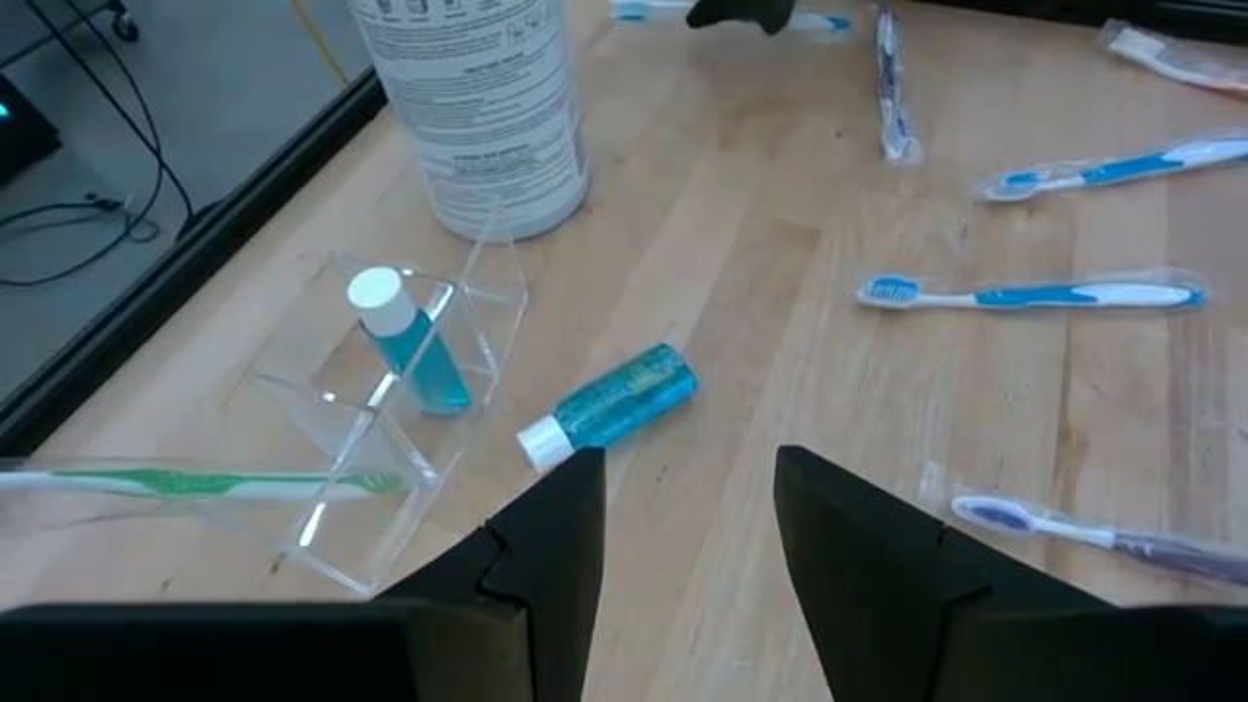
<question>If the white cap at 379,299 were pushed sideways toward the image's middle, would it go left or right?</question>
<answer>right</answer>
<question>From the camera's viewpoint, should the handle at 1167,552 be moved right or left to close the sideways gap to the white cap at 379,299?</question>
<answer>left</answer>
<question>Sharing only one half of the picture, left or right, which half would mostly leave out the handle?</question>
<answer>left</answer>
